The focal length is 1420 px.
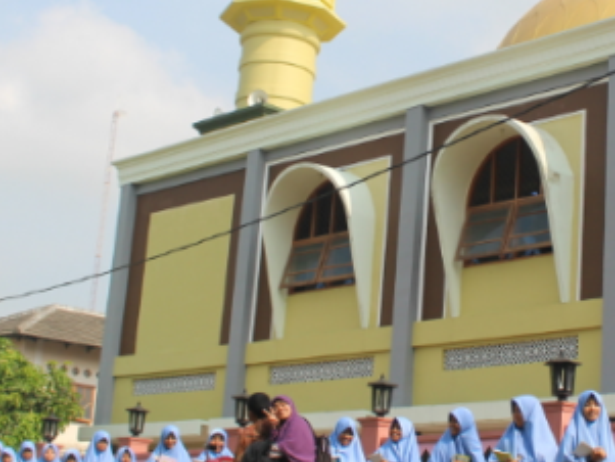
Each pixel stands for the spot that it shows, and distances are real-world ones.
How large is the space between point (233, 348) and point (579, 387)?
5696mm

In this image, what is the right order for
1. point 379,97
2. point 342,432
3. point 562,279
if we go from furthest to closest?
1. point 379,97
2. point 562,279
3. point 342,432

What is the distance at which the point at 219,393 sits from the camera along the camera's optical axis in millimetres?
19170

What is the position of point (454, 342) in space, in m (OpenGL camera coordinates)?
(1.66, -1.26, -16.04)

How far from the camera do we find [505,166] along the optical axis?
53.7ft

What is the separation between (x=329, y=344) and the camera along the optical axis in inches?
691

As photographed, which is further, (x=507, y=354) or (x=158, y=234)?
(x=158, y=234)

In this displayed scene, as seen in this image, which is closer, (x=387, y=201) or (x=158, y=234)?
(x=387, y=201)

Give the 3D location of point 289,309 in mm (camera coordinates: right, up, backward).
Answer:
(-229, -1018, -18637)

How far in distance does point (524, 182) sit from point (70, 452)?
581 cm

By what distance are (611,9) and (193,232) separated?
6.66 metres

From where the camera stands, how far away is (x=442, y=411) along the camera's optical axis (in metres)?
15.3

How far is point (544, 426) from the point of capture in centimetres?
965

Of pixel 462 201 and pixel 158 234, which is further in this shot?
pixel 158 234

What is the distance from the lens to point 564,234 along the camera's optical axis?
49.4 ft

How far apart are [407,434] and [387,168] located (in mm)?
6637

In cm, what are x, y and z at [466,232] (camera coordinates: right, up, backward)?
(186, -1, -1652)

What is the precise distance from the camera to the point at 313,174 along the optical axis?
18.4 meters

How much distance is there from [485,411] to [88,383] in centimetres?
2456

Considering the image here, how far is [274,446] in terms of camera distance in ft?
29.6

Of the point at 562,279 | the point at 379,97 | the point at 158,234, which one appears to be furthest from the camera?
the point at 158,234

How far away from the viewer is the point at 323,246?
18341 millimetres

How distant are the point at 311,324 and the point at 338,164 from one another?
2.06 meters
